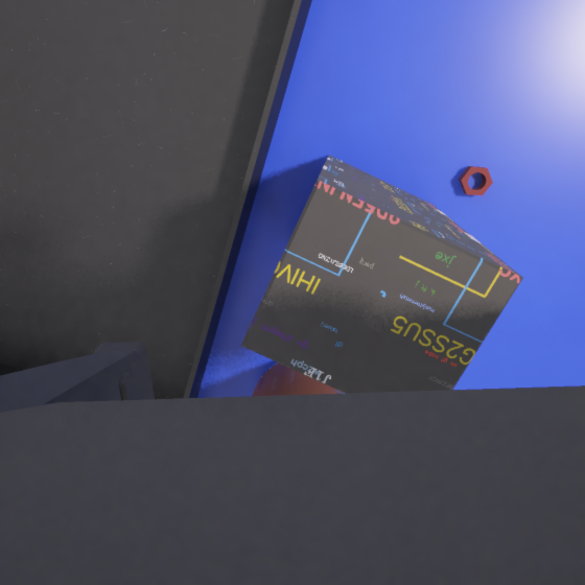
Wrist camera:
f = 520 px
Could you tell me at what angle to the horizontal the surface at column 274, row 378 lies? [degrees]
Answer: 90
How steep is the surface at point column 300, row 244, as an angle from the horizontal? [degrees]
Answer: 0
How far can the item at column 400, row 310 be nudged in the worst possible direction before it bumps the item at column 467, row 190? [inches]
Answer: 0.6
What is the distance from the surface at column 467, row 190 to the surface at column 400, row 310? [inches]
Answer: 5.4
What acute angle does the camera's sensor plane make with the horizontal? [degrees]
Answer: 18
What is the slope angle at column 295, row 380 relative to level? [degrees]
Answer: 90
